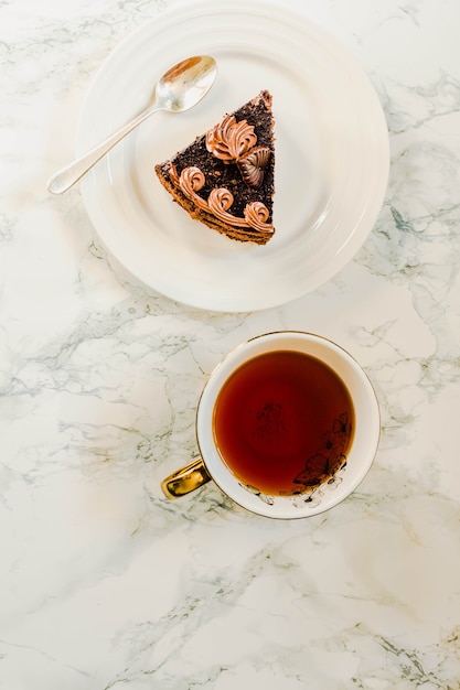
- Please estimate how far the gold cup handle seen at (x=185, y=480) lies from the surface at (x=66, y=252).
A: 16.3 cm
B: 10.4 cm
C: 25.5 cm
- A
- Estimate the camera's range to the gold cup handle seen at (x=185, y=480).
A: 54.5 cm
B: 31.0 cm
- A
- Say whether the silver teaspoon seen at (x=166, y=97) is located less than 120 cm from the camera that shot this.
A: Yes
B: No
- A
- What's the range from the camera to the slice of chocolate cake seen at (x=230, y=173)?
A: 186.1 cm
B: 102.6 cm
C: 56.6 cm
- C
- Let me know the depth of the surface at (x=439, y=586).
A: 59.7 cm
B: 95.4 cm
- A
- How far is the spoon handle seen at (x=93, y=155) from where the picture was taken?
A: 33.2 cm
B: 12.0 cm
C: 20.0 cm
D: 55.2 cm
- D
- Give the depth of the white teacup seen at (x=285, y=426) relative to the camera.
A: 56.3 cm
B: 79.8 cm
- A
